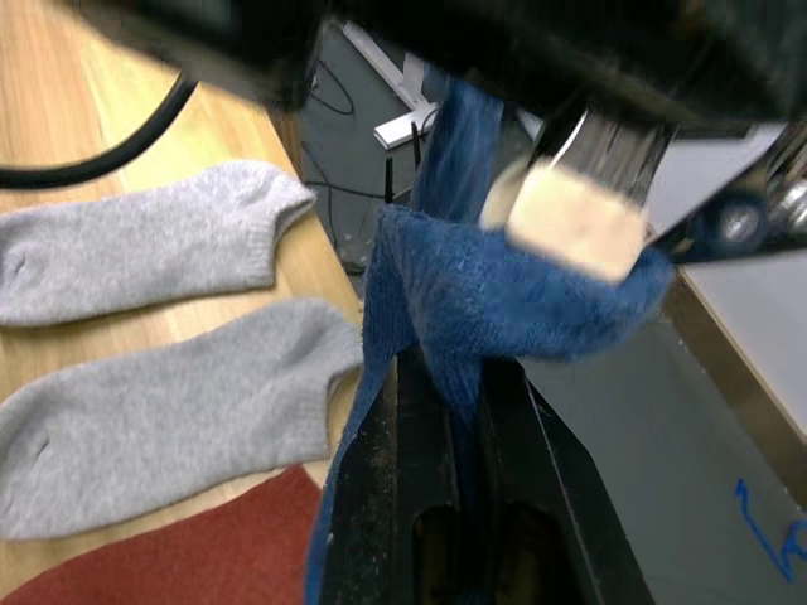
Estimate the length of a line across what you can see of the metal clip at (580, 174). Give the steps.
Real size ≈ 2.2 cm
Edge pixels: (552, 259), (601, 113)
Apparent size = √((601 − 552)² + (259 − 113)²) = 154 px
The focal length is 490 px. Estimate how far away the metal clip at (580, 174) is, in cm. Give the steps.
Depth = focal length × real size / apparent size = 490 × 2.2 / 154 = 7.0 cm
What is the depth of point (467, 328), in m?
0.07
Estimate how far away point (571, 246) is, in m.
0.07
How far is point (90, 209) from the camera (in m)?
0.28
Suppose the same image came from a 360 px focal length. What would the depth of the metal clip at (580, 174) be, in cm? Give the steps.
Depth = focal length × real size / apparent size = 360 × 2.2 / 154 = 5.1 cm
